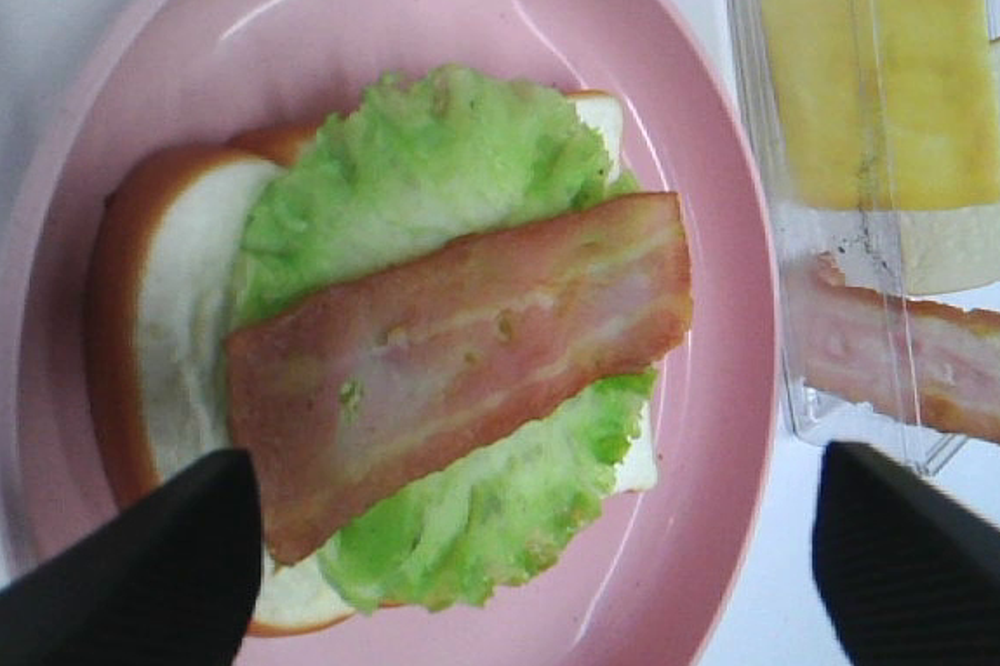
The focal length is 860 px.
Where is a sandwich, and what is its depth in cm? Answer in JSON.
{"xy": [463, 174], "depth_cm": 18.2}
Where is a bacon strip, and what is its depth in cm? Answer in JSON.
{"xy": [985, 369], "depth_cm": 26.7}
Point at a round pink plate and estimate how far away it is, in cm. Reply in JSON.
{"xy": [266, 26], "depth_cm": 17.0}
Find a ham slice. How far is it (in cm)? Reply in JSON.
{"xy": [402, 369], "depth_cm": 16.3}
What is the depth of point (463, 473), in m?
0.18
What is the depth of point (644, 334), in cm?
21.7
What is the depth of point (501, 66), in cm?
21.7
